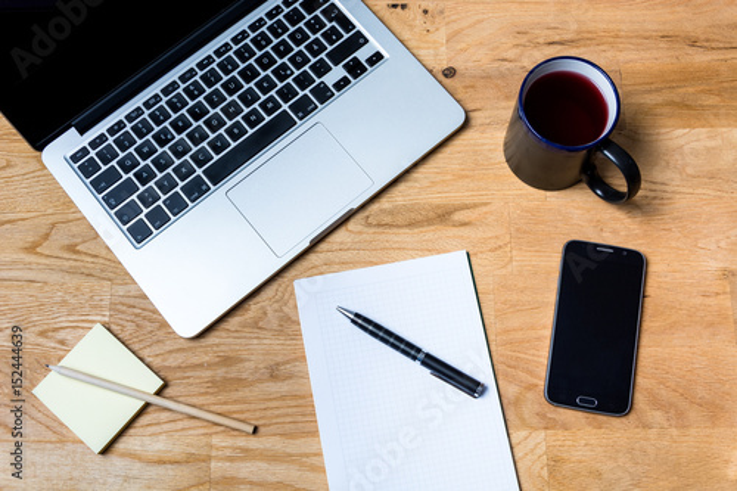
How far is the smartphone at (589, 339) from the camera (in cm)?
76.1
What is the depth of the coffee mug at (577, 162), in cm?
73.1
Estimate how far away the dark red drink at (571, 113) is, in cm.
73.4
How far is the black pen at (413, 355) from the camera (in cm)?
75.5
